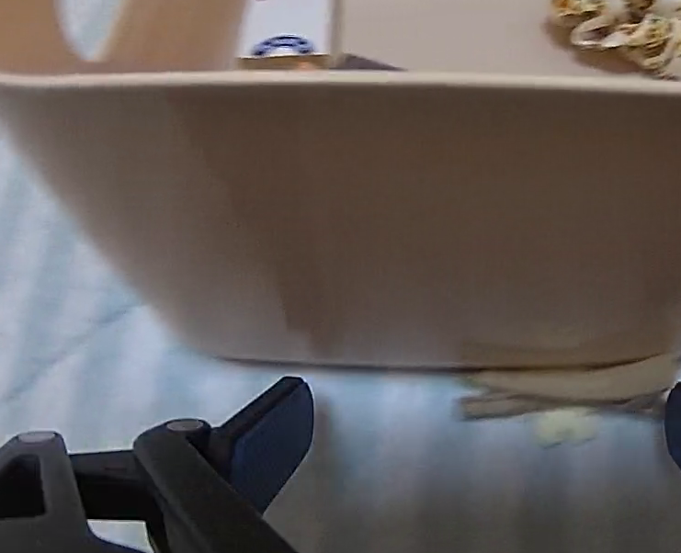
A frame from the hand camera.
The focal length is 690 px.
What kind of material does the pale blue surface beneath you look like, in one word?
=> Fabric
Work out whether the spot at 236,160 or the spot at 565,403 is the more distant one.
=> spot at 565,403
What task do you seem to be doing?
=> You seem to be picking up or sorting small items around a beige container, though the exact goal isn't clear.
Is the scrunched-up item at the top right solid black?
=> No, it is a mix of pale cream and yellowish tones.
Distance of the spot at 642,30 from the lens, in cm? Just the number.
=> 20.6
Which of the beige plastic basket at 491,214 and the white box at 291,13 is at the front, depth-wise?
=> beige plastic basket
